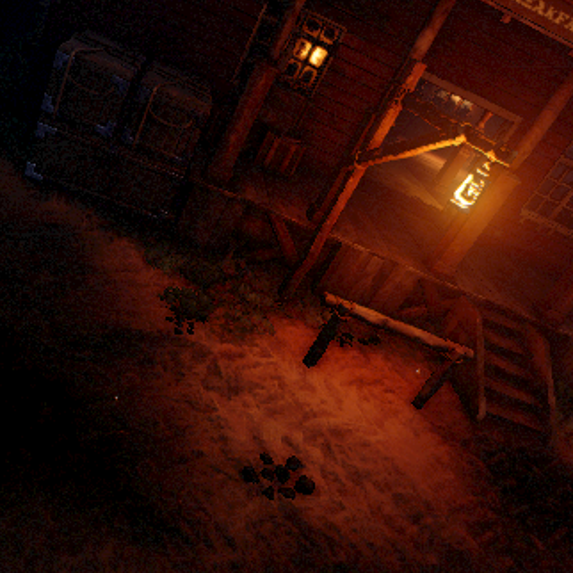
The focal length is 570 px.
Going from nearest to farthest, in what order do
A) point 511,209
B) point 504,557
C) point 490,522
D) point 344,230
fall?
point 504,557 < point 490,522 < point 344,230 < point 511,209

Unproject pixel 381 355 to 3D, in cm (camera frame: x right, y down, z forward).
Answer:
(123, 93, 806)

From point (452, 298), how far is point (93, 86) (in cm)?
610

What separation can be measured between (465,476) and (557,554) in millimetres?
1056

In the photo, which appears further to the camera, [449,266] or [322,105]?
[322,105]

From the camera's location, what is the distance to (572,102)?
1069 cm

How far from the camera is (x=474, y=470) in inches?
267

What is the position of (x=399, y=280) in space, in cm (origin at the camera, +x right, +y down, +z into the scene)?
(157, -10, 864)

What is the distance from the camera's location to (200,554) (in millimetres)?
4011

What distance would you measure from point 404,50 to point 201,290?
5811mm

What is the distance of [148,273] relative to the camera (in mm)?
6859

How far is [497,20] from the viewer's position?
982 cm

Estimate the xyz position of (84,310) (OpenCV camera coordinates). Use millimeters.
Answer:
(-2094, 247, 5619)

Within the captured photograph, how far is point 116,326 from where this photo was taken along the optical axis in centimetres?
568

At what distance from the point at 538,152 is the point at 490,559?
7.80m

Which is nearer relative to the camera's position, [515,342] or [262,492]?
[262,492]

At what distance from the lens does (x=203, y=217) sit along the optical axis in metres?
7.86

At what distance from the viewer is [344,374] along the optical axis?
7131 mm

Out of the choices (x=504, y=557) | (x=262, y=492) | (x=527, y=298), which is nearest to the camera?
(x=262, y=492)

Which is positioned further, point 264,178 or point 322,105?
point 322,105

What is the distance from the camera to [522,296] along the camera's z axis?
10.0m

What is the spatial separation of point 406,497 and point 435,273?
3885mm

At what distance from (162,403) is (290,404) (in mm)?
1510
